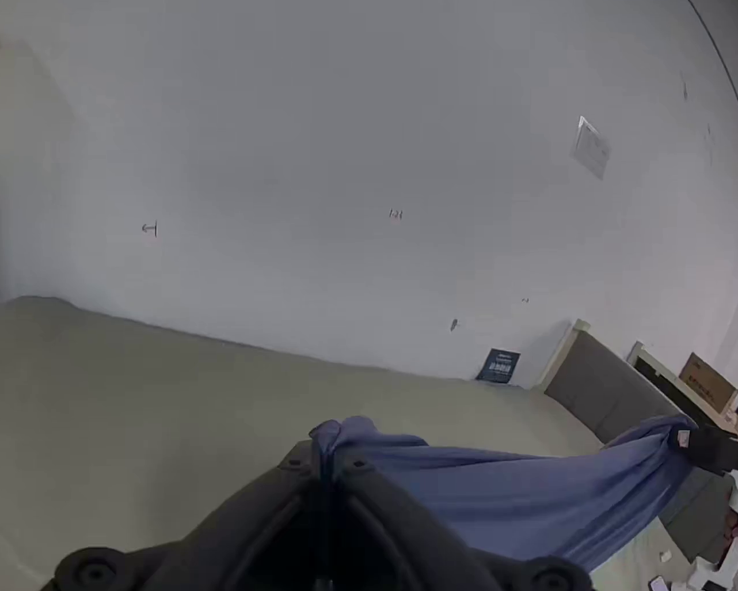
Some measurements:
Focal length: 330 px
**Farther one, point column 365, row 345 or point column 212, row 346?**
Point column 365, row 345.

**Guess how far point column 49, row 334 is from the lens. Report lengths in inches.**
21.3 inches.

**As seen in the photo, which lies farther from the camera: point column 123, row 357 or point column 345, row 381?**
Point column 345, row 381.

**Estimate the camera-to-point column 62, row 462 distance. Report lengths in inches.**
12.5 inches.

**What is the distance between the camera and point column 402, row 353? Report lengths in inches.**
42.9 inches.

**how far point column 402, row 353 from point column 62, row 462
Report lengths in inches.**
38.7 inches.

